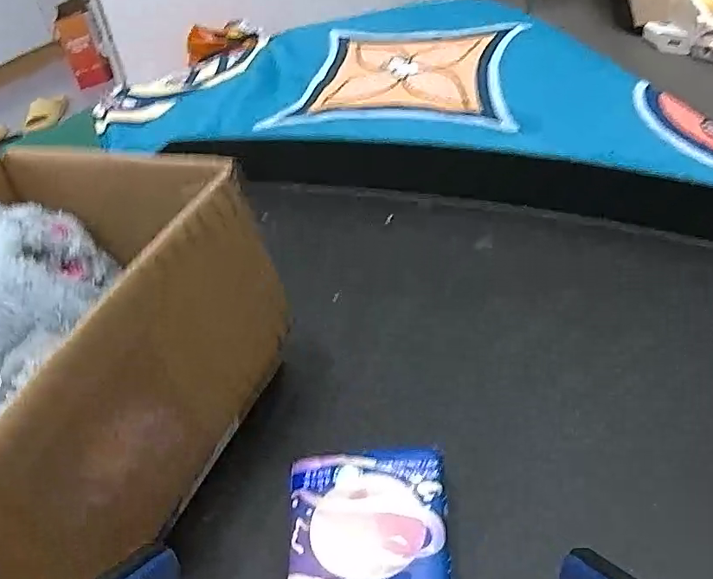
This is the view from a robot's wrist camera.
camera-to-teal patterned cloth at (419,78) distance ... 46.1 centimeters
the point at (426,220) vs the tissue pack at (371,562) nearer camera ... the tissue pack at (371,562)
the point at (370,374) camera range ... 25.4 centimeters
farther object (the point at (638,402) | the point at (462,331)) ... the point at (462,331)
